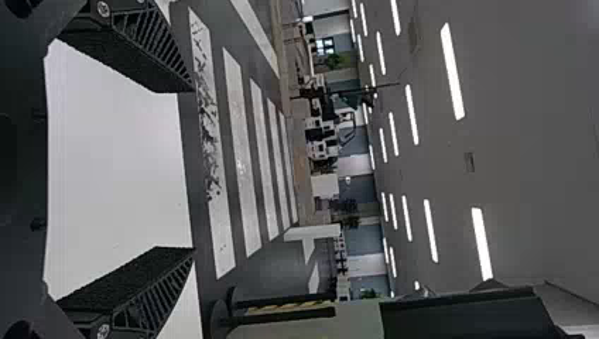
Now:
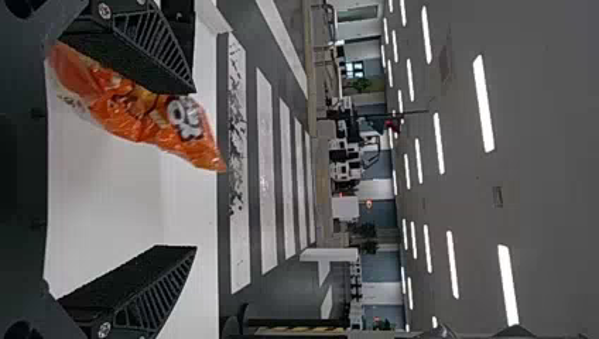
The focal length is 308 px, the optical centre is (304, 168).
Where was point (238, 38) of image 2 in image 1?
[199, 16]
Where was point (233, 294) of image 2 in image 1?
[219, 279]
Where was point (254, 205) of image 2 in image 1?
[233, 189]
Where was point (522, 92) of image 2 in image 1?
[488, 58]
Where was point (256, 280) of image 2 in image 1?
[241, 263]
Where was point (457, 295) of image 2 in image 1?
[436, 260]
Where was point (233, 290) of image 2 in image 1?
[219, 275]
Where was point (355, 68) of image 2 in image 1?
[325, 45]
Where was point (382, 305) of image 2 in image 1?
[367, 276]
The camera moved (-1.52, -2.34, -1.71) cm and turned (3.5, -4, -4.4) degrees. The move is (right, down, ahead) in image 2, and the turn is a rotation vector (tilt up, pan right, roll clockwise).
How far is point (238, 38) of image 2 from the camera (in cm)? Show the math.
Match in image 1: (199, 16)
Lens distortion: small
With the camera's turn undone = (199, 16) rotated by (-3.5, 4, 4.4) degrees = (236, 35)
Parallax in y = 35 - 38 = -3 px, too small to triangulate
Depth ~ 295.3 cm
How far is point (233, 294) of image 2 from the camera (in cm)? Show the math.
Match in image 1: (219, 279)
Lens distortion: small
With the camera's turn undone = (219, 279) rotated by (-3.5, 4, 4.4) degrees = (231, 292)
Parallax in x = 231 - 233 = -2 px, too small to triangulate
Depth ~ 244.0 cm
